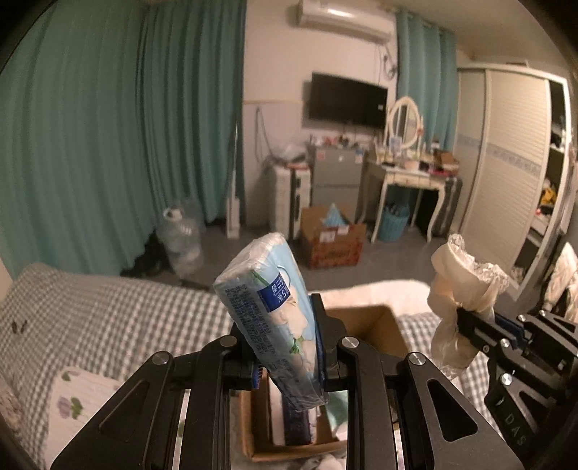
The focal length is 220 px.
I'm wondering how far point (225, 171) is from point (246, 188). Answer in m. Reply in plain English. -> Roughly 0.25m in a straight line.
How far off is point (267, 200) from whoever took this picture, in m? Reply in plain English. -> About 2.03m from the camera.
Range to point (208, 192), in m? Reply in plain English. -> Close to 1.95m.
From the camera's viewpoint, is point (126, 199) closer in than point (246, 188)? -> Yes
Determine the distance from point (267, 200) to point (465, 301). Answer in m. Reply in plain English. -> approx 2.00m
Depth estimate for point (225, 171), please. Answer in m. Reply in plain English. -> Somewhere near 1.90m.
